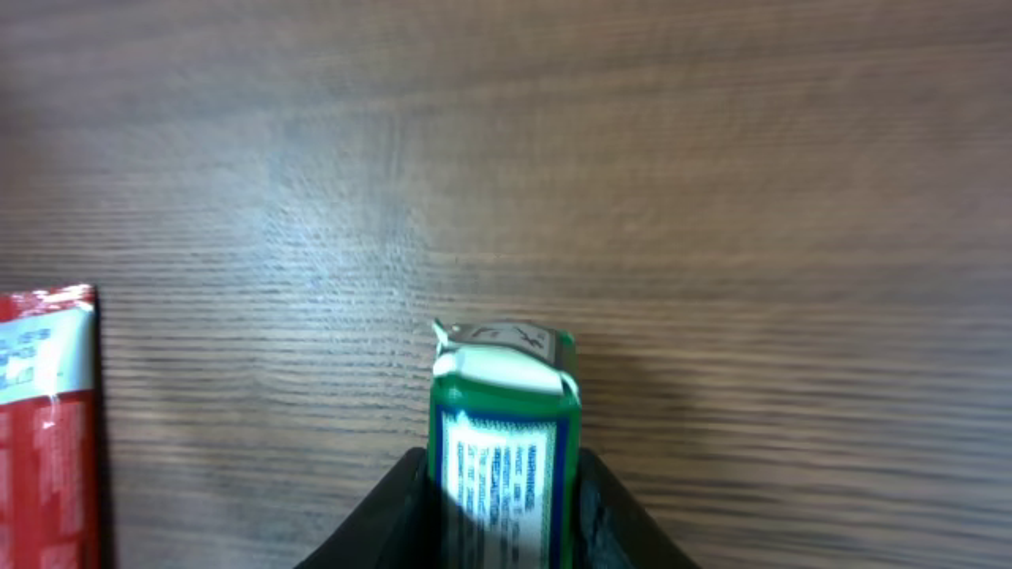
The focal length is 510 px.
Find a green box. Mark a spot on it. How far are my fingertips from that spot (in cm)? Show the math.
Where the fingertips would meet: pixel (500, 471), depth ≈ 9.5 cm
Green box: pixel (503, 402), depth ≈ 7.6 cm
Forward = object depth - fingertip depth = 7.6 - 9.5 = -1.9 cm
Right of the fingertips ≈ 0.1 cm
Down from the fingertips ≈ -1.7 cm
Total distance = sqrt(forward^2 + right^2 + down^2) = sqrt((-1.9)^2 + 0.1^2 + (-1.7)^2) = 2.6 cm
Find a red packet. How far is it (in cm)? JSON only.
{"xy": [48, 316], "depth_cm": 14.9}
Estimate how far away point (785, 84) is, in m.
0.125
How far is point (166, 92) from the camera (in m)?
0.159
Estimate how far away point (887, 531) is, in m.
0.110
